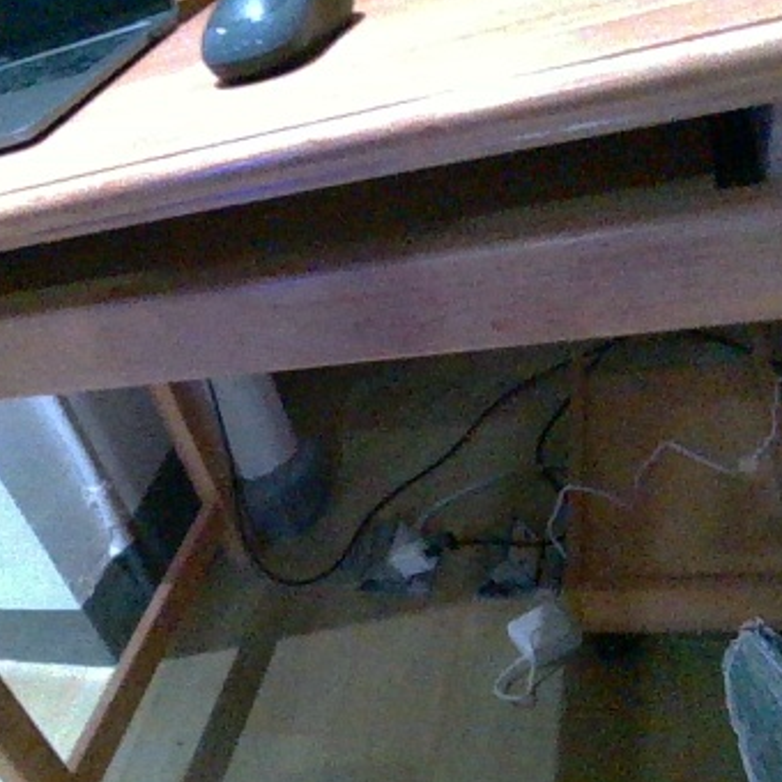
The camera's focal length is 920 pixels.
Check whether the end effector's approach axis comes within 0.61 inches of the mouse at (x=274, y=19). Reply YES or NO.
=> NO
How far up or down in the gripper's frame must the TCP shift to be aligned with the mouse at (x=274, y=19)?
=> It's 34 millimeters up.
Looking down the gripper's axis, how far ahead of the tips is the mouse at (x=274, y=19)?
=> Looks like 374 millimeters.
